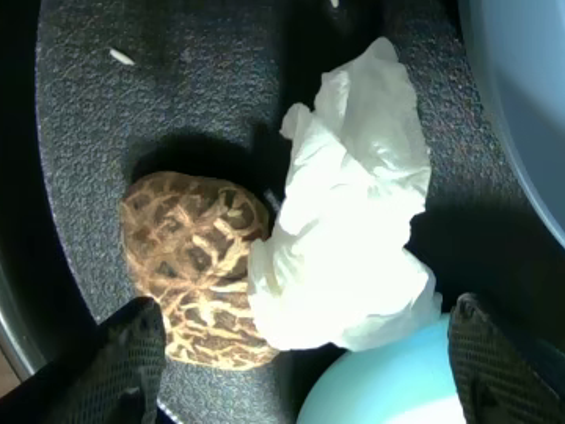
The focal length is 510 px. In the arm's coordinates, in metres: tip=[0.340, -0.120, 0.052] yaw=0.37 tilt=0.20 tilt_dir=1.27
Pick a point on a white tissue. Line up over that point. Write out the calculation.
White tissue: pixel (341, 288)
Going straight down, the gripper lands at: (292, 267)
Offset right in the picture ≈ 0.011 m
Offset up in the picture ≈ -0.007 m
Picture right, in the arm's axes = (cos(yaw), sin(yaw)) = (cos(0.37), sin(0.37)) = (0.932, 0.362)
Picture up, in the arm's axes = (-sin(yaw), cos(yaw)) = (-0.362, 0.932)
Move = offset right * picture right + offset up * picture up = 0.011 * (0.932, 0.362) + (-0.007) * (-0.362, 0.932) = (0.013, -0.003) m
Target = tip + move = (0.340, -0.120) + (0.013, -0.003) = (0.353, -0.123) m
Length of the move = sqrt(0.013^2 + (-0.003)^2) = 0.013 m
Already lined up (within 0.02 m)? 0.013 < 0.02, so yes
